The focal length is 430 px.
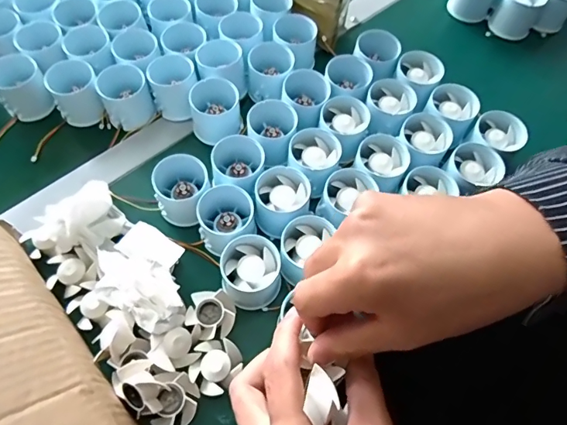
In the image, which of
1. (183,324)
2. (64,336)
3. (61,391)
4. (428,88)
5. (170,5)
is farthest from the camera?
(170,5)

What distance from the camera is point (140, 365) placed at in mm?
346

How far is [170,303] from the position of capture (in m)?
0.359

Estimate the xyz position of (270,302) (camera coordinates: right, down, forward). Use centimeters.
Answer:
(-1.2, 8.3, 40.5)

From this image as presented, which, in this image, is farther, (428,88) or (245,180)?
(428,88)

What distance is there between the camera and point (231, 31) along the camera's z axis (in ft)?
1.746

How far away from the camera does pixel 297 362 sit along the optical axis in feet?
0.835

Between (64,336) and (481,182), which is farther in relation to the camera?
(481,182)

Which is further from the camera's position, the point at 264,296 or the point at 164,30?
the point at 164,30

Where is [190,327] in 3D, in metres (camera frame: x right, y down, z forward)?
(-0.080, 0.099, 0.377)

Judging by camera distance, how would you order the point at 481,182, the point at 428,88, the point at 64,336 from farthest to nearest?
1. the point at 428,88
2. the point at 481,182
3. the point at 64,336

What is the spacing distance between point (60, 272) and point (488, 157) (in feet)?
1.401

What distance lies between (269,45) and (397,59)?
0.148 meters

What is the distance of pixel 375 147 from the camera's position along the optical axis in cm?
45.0

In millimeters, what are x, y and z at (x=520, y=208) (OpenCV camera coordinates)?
(124, -2, 227)

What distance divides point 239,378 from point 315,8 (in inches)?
17.06

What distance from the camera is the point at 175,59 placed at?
482 mm

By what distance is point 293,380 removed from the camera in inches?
9.72

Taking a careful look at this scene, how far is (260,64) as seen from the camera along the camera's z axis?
0.515 m

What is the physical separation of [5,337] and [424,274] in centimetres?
27.8

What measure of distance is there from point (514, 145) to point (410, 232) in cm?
31.0

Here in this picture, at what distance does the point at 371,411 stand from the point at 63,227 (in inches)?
11.73

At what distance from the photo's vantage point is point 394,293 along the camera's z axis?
20.6 centimetres
